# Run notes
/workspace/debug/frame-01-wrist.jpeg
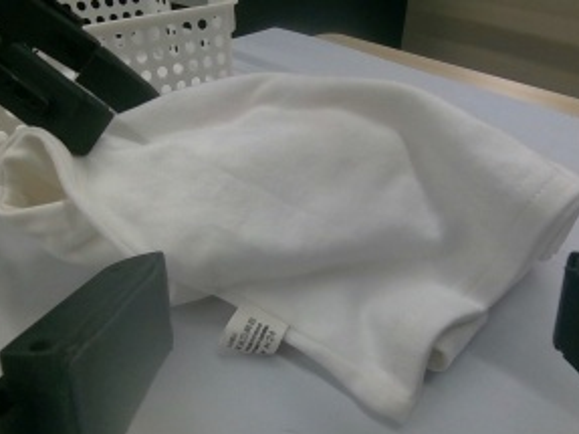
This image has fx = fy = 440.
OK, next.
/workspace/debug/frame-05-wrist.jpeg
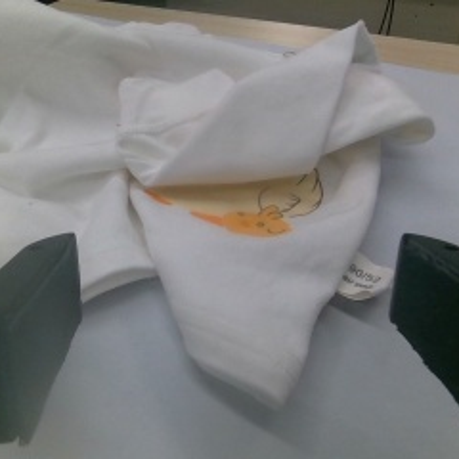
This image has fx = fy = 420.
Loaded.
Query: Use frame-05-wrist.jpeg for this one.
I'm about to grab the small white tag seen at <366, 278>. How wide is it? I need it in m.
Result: 0.017 m
